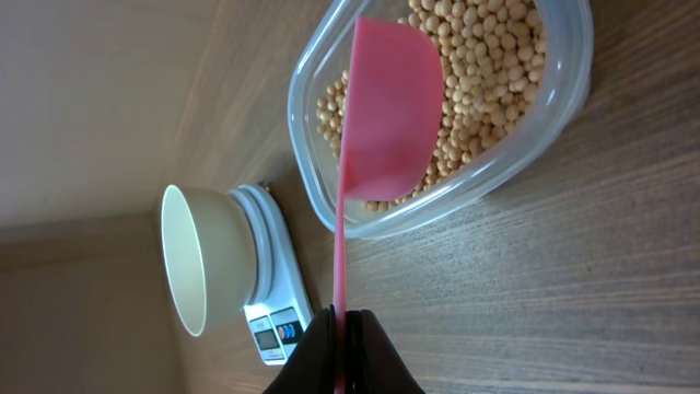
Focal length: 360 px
Q1. What is the direct line distance between the spot at (208, 339) and the spot at (474, 320)? Use centimetres.
A1. 65.7 cm

Q2. What's the range from the camera to the spot at (689, 315)? Use centimetres.
A2. 14.2 cm

Q3. At what distance from the camera does the spot at (637, 61) appear? Use centimetres.
A3. 14.7 cm

Q4. If I'm looking through this camera, how far away is the spot at (620, 317)? Use centimetres.
A4. 16.0 cm

Q5. How far away does the spot at (208, 339) sit from the point where this was shot? Use centimetres.
A5. 72.5 cm

